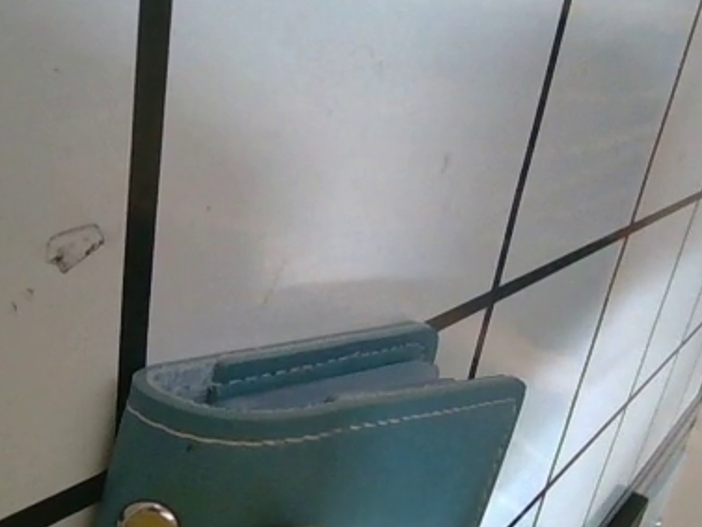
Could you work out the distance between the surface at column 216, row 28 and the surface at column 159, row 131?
1.2 centimeters
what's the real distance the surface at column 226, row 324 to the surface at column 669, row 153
20.4 centimeters
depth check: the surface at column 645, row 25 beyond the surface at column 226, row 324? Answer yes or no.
Yes
